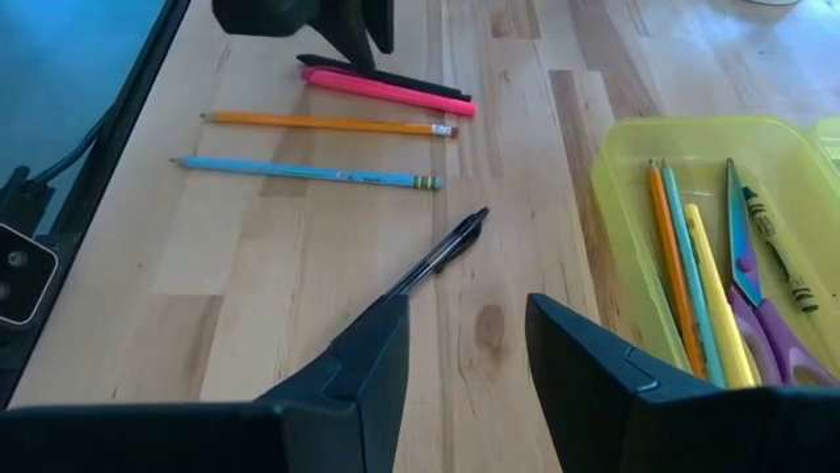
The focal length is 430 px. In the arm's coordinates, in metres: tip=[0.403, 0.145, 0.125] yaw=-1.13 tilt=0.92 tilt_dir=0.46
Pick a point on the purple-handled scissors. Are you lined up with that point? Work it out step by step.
Purple-handled scissors: at (759, 333)
Where the gripper would land if lowered straight down: (453, 407)
Gap right in the image ≈ 0.168 m
Gap up in the image ≈ 0.038 m
Image right, in the arm's axes = (cos(yaw), sin(yaw)) = (cos(-1.13), sin(-1.13)) = (0.427, -0.904)
Image up, in the arm's axes = (-sin(yaw), cos(yaw)) = (0.904, 0.427)
Move = gap right × image right + gap up × image up = 0.168 × (0.427, -0.904) + 0.038 × (0.904, 0.427) = (0.106, -0.136) m
Target = tip + move = (0.403, 0.145) + (0.106, -0.136) = (0.509, 0.009) m
Distance to move = √(0.106² + (-0.136)²) = 0.172 m
Lined up (within 0.02 m)? 0.172 ≥ 0.02, so no
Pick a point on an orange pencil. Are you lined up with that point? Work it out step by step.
Orange pencil: at (328, 124)
Where the gripper would land if lowered straight down: (453, 407)
Gap right in the image ≈ -0.087 m
Gap up in the image ≈ 0.193 m
Image right, in the arm's axes = (cos(yaw), sin(yaw)) = (cos(-1.13), sin(-1.13)) = (0.427, -0.904)
Image up, in the arm's axes = (-sin(yaw), cos(yaw)) = (0.904, 0.427)
Move = gap right × image right + gap up × image up = -0.087 × (0.427, -0.904) + 0.193 × (0.904, 0.427) = (0.137, 0.161) m
Target = tip + move = (0.403, 0.145) + (0.137, 0.161) = (0.540, 0.306) m
Distance to move = √(0.137² + 0.161²) = 0.211 m
Lined up (within 0.02 m)? 0.211 ≥ 0.02, so no
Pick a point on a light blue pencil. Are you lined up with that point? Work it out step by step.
Light blue pencil: at (309, 171)
Where the gripper would land if lowered straight down: (453, 407)
Gap right in the image ≈ -0.095 m
Gap up in the image ≈ 0.149 m
Image right, in the arm's axes = (cos(yaw), sin(yaw)) = (cos(-1.13), sin(-1.13)) = (0.427, -0.904)
Image up, in the arm's axes = (-sin(yaw), cos(yaw)) = (0.904, 0.427)
Move = gap right × image right + gap up × image up = -0.095 × (0.427, -0.904) + 0.149 × (0.904, 0.427) = (0.094, 0.150) m
Target = tip + move = (0.403, 0.145) + (0.094, 0.150) = (0.497, 0.295) m
Distance to move = √(0.094² + 0.150²) = 0.177 m
Lined up (within 0.02 m)? 0.177 ≥ 0.02, so no
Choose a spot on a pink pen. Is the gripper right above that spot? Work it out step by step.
Pink pen: at (381, 90)
Where the gripper would land if lowered straight down: (453, 407)
Gap right in the image ≈ -0.050 m
Gap up in the image ≈ 0.225 m
Image right, in the arm's axes = (cos(yaw), sin(yaw)) = (cos(-1.13), sin(-1.13)) = (0.427, -0.904)
Image up, in the arm's axes = (-sin(yaw), cos(yaw)) = (0.904, 0.427)
Move = gap right × image right + gap up × image up = -0.050 × (0.427, -0.904) + 0.225 × (0.904, 0.427) = (0.182, 0.141) m
Target = tip + move = (0.403, 0.145) + (0.182, 0.141) = (0.585, 0.286) m
Distance to move = √(0.182² + 0.141²) = 0.230 m
Lined up (within 0.02 m)? 0.230 ≥ 0.02, so no
